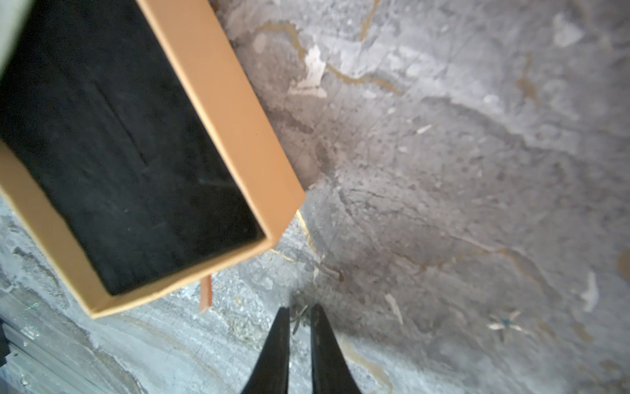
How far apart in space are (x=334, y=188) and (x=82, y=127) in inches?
3.16

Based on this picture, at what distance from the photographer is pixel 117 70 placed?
0.186 ft

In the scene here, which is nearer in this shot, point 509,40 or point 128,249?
point 509,40

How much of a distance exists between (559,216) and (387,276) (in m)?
0.051

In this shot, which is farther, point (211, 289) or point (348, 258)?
point (211, 289)

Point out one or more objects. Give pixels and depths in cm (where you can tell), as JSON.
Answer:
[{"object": "marble table", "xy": [443, 170], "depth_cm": 6.6}, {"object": "drawer", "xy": [222, 102]}]

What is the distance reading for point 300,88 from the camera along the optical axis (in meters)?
0.071

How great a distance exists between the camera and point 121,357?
0.528 ft

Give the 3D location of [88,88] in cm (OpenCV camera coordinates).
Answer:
(-5.9, -2.7, 6.1)

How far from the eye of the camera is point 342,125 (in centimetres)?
7.1

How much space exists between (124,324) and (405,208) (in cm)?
18.5

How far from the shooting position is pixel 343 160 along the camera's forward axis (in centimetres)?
7.4

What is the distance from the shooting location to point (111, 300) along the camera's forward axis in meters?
0.085

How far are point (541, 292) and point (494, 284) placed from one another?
0.040 ft

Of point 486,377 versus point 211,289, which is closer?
point 486,377

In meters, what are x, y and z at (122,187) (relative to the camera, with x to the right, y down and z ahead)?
(-0.057, -0.002, 0.070)

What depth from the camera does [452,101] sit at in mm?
61

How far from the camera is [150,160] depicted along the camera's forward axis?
0.209 ft
